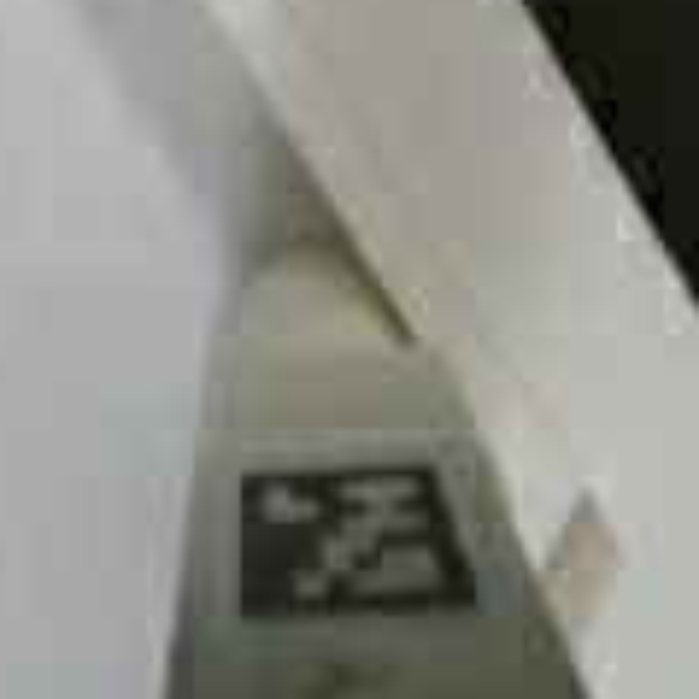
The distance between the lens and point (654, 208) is 15.5 centimeters.
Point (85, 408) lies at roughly 14.6 centimeters from the camera.
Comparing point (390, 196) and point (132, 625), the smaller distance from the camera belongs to point (390, 196).
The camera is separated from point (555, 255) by 12.5 centimeters.
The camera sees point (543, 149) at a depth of 12.3 centimeters.
